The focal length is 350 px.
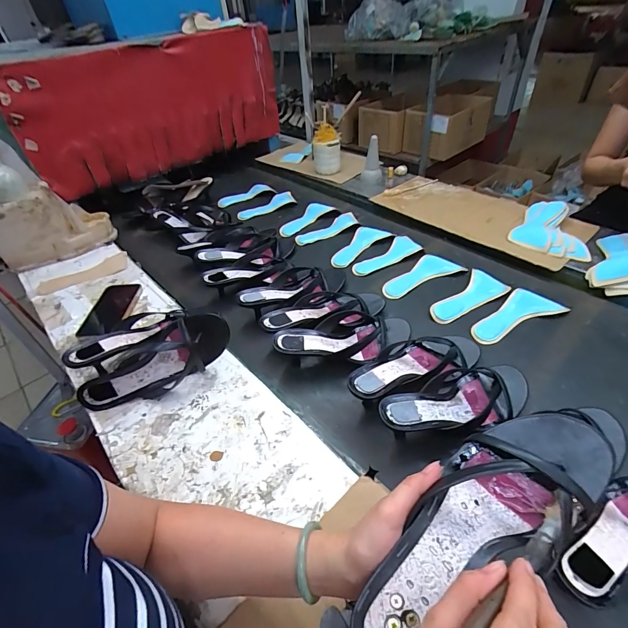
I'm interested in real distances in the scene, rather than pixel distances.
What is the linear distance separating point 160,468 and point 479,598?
1.358ft

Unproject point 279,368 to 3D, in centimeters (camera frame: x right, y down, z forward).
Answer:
(-6.2, 9.8, 62.3)

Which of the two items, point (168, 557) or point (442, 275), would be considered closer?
point (168, 557)

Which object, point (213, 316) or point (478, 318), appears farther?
point (478, 318)

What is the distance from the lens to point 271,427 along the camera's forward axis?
50.8 cm

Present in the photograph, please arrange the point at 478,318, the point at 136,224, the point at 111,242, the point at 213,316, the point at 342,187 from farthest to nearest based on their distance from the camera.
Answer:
the point at 342,187, the point at 136,224, the point at 111,242, the point at 478,318, the point at 213,316

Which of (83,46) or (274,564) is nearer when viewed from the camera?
(274,564)

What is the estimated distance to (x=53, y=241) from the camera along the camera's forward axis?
0.863 m

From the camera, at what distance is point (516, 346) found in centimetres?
62.0

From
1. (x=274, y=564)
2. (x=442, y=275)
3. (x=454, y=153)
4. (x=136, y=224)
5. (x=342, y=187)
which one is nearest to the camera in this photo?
(x=274, y=564)

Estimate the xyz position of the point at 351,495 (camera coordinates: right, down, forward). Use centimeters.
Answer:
(4.6, 22.5, 43.1)

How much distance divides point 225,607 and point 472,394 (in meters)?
0.429

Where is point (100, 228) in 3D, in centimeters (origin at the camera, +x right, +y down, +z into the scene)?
(-57.2, -22.9, 93.2)

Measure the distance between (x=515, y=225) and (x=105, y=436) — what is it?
0.982 meters

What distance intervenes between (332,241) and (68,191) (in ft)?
2.475

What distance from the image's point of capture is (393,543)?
0.269 meters

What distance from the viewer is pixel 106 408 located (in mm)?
554

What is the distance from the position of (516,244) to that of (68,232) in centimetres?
111.3

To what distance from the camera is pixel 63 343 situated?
68.1 cm

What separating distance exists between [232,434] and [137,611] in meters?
0.295

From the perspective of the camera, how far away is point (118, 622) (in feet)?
0.667

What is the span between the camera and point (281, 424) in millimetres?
507

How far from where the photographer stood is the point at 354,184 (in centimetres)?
120.5
